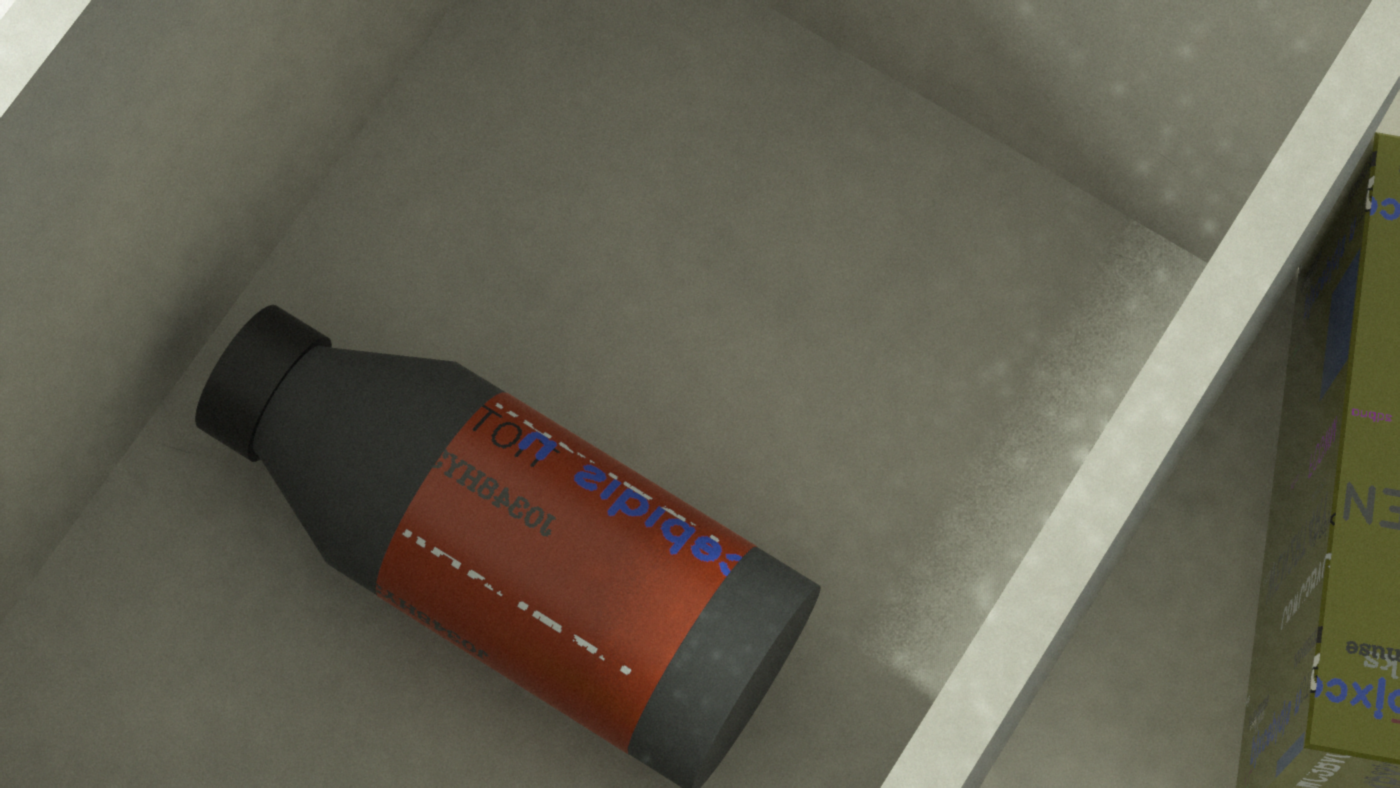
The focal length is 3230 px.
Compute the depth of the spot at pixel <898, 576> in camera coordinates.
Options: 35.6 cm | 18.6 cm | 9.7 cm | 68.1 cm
68.1 cm
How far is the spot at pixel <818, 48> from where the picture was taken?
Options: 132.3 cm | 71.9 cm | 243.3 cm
71.9 cm
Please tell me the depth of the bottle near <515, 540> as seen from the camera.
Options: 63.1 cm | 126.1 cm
63.1 cm
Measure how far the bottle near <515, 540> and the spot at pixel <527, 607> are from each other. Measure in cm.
1.3 cm
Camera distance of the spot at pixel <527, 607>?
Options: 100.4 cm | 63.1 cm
63.1 cm
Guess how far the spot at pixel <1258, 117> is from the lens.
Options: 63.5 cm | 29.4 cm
63.5 cm
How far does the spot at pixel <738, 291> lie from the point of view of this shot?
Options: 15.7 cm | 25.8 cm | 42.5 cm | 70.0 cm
70.0 cm
